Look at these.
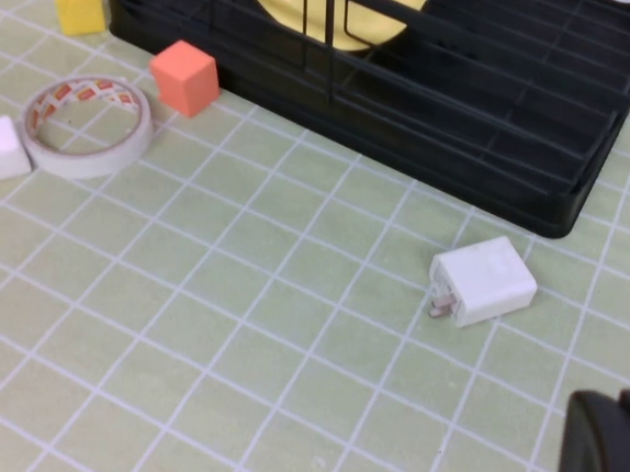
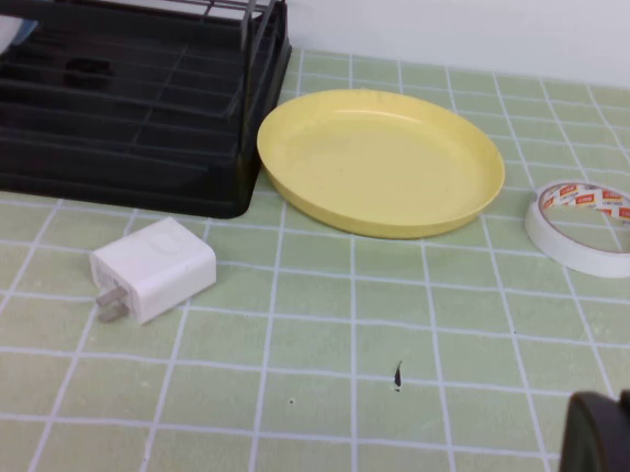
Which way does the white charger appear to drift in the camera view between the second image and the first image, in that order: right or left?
right
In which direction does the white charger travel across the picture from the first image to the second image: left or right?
left
